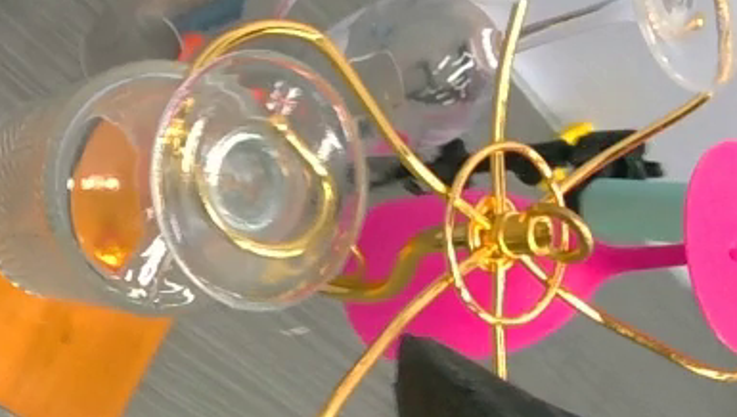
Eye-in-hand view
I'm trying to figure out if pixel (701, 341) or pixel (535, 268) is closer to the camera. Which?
pixel (535, 268)
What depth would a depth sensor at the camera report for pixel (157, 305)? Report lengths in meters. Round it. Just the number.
0.22
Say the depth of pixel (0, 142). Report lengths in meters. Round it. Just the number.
0.24
